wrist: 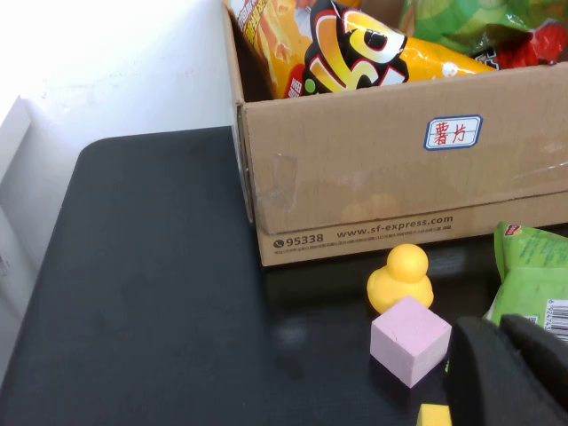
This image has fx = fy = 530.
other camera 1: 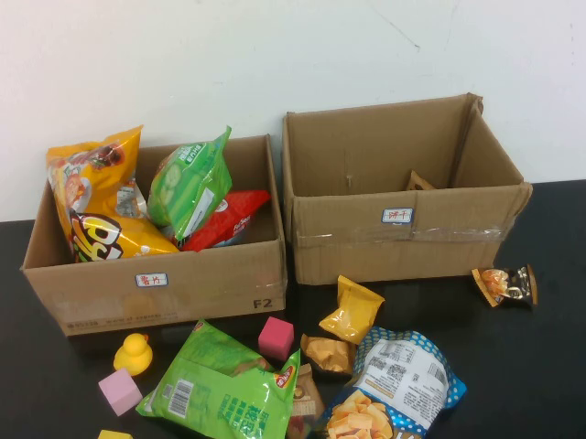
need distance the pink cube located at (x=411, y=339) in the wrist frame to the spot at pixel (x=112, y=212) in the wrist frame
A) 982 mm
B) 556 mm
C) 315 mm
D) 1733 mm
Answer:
C
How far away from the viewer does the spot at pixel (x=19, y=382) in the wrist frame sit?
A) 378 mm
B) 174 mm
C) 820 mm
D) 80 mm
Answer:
A
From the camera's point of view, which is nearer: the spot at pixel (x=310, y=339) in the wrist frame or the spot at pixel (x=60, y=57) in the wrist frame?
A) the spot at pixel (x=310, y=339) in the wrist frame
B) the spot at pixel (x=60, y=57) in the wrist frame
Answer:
A
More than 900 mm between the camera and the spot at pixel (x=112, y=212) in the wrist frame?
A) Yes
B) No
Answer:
B
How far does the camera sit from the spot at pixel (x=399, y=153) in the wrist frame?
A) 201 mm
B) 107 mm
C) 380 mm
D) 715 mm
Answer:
C
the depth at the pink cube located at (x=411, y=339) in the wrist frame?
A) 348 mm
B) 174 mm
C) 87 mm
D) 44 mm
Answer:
A
